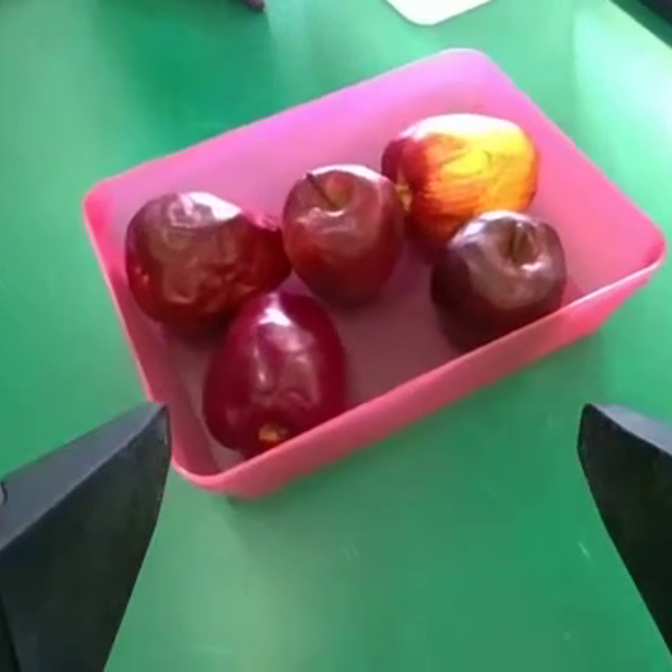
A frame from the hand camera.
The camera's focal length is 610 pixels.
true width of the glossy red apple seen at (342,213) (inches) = 2.4
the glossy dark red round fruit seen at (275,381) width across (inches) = 2.9
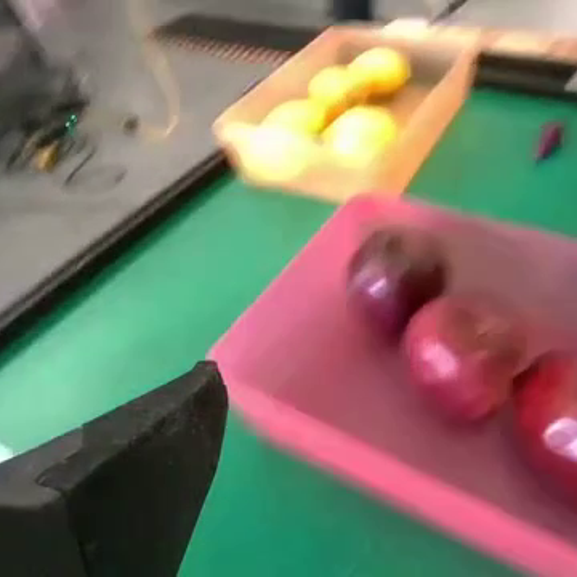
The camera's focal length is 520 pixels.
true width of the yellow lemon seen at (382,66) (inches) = 2.4
